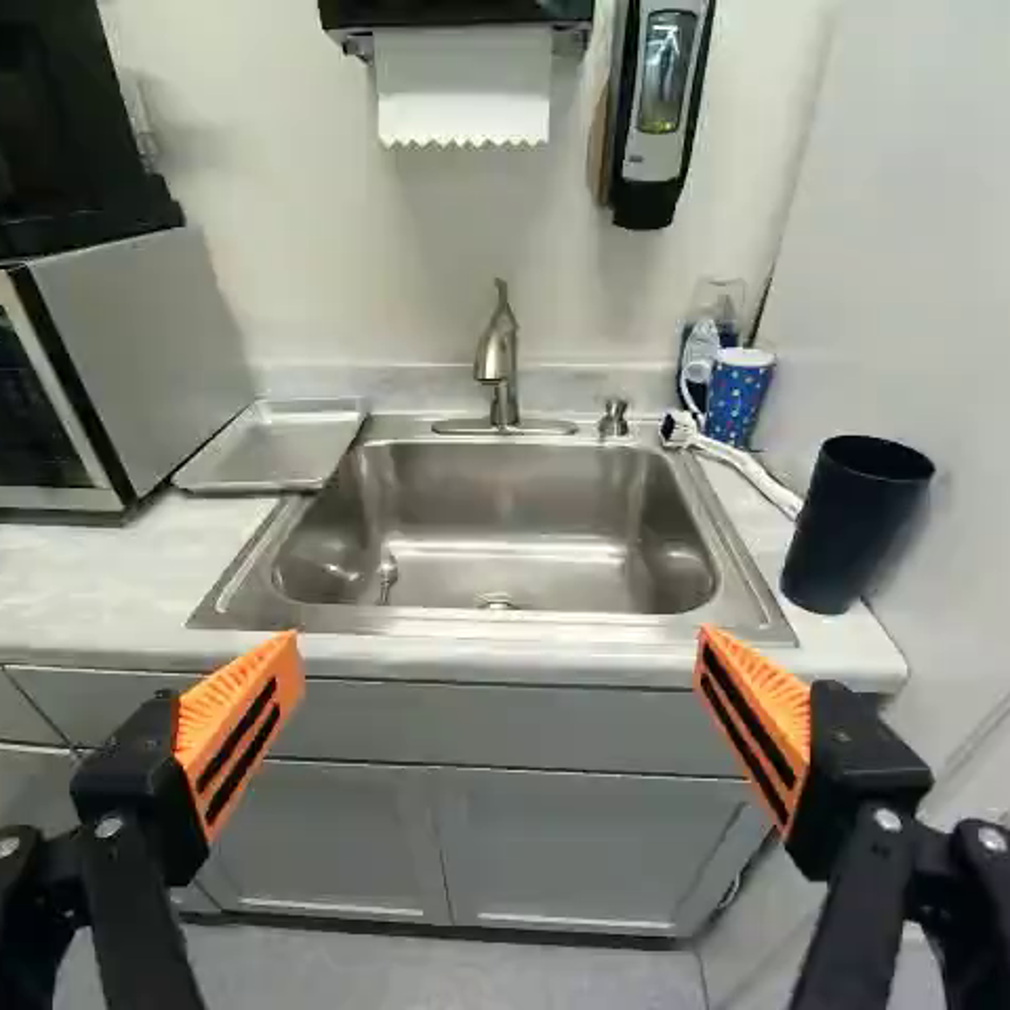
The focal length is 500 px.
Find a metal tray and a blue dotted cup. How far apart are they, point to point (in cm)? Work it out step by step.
Metal tray: at (289, 442), depth ≈ 87.9 cm
Blue dotted cup: at (741, 369), depth ≈ 75.4 cm
Difference across the image ≈ 73.5 cm
Depth difference = 87.9 - 75.4 = 12.5 cm
Distance = √(difference across the image² + depth difference²) = √(73.5² + 12.5²) = 74.6 cm
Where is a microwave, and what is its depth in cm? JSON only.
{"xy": [64, 377], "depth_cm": 56.6}
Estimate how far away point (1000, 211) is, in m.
0.39
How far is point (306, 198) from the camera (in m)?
0.81
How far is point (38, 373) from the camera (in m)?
0.56
